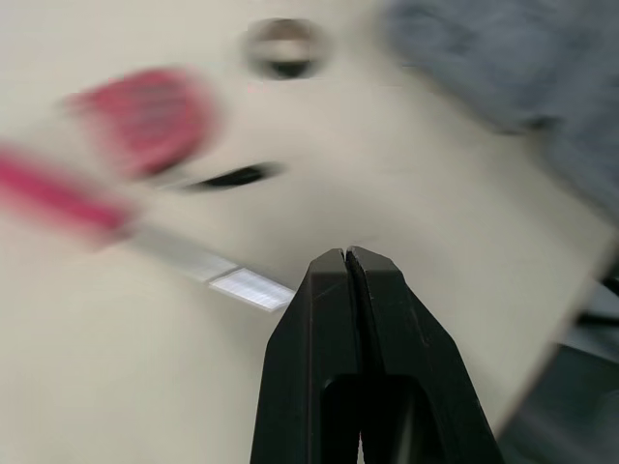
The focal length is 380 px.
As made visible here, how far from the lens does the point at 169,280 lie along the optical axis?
0.593 feet

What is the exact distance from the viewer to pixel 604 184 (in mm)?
222

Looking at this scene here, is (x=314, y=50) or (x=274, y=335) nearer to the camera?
(x=274, y=335)

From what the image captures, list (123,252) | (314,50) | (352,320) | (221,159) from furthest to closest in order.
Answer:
(314,50), (221,159), (123,252), (352,320)

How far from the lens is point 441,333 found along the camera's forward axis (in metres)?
0.065

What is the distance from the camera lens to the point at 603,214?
0.726 feet

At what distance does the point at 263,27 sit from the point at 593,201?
23.5cm

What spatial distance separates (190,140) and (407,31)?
0.160 metres

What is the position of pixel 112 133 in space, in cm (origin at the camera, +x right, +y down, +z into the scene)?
(-10.8, -5.3, 20.8)

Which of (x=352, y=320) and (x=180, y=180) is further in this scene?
(x=180, y=180)

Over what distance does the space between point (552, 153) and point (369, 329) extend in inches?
8.23

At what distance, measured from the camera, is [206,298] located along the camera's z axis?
0.589 feet

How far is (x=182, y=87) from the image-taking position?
225 mm

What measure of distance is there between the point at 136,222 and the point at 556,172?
23.5 centimetres

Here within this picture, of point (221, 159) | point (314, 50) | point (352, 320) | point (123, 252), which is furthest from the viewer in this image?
point (314, 50)

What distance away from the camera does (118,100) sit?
0.709 feet

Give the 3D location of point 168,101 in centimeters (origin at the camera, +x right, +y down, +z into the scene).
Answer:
(-8.1, -7.5, 21.8)

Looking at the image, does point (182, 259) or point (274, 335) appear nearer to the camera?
point (274, 335)

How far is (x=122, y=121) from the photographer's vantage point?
0.211 metres

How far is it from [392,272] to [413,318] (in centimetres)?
1.2

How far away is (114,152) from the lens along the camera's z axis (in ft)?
0.670

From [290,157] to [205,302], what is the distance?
9.3cm

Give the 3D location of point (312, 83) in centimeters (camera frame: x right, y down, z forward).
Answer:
(0.2, -9.4, 24.2)
